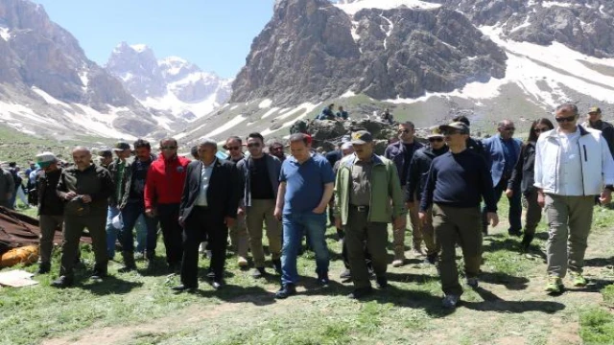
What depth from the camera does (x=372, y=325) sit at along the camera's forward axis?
21.5 ft

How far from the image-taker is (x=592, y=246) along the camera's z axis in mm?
10461

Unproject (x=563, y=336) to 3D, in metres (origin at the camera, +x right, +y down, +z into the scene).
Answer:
(3.16, 2.02, 5.73)

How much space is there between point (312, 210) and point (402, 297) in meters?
2.12

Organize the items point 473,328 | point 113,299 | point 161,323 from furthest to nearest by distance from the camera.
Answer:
point 113,299, point 161,323, point 473,328

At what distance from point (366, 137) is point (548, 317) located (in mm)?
3727

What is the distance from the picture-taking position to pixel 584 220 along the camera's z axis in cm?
742

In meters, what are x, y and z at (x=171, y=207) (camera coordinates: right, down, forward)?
(-2.87, 0.74, 9.87)

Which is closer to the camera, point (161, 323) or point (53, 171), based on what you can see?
point (161, 323)

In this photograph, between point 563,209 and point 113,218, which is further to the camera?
point 113,218

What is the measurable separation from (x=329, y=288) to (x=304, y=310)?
131 cm

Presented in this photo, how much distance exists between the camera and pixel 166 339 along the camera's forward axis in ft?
21.7

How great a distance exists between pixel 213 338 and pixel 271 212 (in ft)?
12.0

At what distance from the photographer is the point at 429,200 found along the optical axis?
7.65m

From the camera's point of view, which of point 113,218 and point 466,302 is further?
point 113,218

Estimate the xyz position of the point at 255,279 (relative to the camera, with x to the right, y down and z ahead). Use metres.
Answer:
(-1.06, 2.22, 9.67)

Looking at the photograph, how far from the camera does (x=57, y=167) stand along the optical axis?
10.6 m

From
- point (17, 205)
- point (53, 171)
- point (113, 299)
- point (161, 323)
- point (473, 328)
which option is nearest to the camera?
point (473, 328)

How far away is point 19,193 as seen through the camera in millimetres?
26453

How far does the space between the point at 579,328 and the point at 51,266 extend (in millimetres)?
10808

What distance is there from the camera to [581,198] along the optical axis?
24.1 feet

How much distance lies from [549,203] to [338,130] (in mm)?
24165

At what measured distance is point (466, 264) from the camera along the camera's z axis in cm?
764
